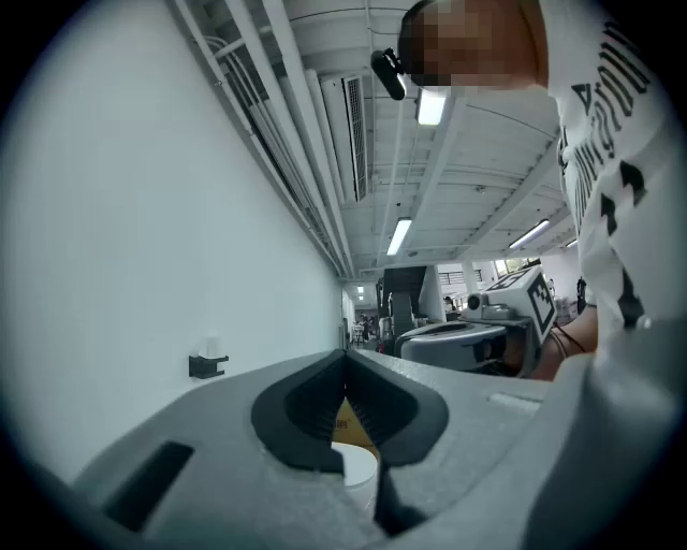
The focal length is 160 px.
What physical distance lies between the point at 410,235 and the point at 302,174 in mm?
2131

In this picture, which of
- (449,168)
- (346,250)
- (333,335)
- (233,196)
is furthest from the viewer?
(333,335)

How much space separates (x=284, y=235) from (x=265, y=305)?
76.2 centimetres

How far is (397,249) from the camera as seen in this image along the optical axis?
2.907m

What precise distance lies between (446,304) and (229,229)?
4.674 metres

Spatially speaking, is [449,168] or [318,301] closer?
[449,168]

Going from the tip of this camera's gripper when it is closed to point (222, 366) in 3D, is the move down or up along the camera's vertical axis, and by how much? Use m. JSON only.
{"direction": "down", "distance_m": 0.455}

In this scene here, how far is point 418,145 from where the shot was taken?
4.337 ft

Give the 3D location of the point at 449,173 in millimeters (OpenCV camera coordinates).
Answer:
(1310, -1232, 1621)

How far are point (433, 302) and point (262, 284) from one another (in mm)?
4113

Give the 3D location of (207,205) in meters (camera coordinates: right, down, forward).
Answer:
(-0.720, -0.355, 0.675)

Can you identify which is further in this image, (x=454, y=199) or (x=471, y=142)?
(x=454, y=199)

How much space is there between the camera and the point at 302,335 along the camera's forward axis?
5.978 ft

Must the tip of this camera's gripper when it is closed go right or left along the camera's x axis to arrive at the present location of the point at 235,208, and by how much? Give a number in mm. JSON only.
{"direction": "left", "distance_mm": 704}

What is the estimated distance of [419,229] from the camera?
2.848 metres

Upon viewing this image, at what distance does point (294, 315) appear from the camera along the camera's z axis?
168.4 cm

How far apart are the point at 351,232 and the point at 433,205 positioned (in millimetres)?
1457

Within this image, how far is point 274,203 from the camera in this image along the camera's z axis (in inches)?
54.64

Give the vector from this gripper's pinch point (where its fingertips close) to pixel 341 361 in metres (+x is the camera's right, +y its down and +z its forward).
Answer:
(-0.009, 0.005, -0.012)

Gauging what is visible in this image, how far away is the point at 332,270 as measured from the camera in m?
3.716

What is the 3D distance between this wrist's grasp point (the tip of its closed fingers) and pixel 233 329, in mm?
1012

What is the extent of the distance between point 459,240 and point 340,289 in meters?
3.120

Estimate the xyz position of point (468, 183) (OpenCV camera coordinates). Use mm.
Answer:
(1697, -1217, 1718)

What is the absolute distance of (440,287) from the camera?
375.0 centimetres

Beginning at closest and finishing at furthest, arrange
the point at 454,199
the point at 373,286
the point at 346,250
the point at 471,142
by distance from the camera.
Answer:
the point at 471,142
the point at 454,199
the point at 346,250
the point at 373,286

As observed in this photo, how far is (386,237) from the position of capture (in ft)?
10.369

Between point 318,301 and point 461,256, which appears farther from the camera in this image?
point 461,256
